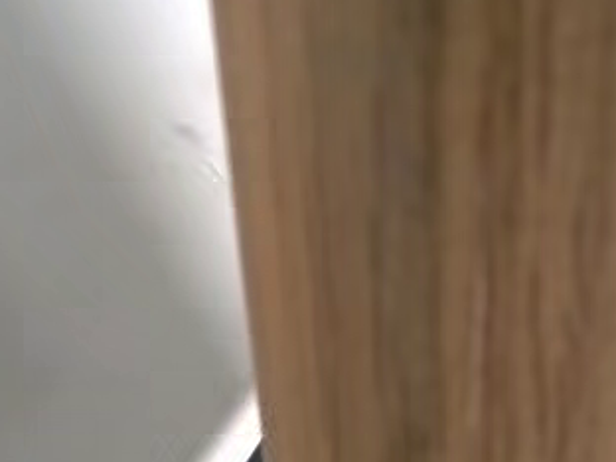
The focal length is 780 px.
[request] Say how far the spot at pixel (297,166) is from the spot at pixel (425,212). Use inches. Just the number.
[reply] 0.3
[request] How far back from the lens is the spot at pixel (514,178) in inches? Just the number.
[reply] 1.9
[request] what is distance of the spot at pixel (411,48) to the camera
Use inches. Just the number.
[reply] 1.8
[request] Need depth of the spot at pixel (571,437) from the camera. Use inches. Just the number.
[reply] 2.0
[request] In this picture, how far from the camera is the spot at pixel (297,166) in inches? Just the number.
[reply] 2.0
[request] Report the depth value at the spot at pixel (425,212). Use inches. Just the number.
[reply] 2.0
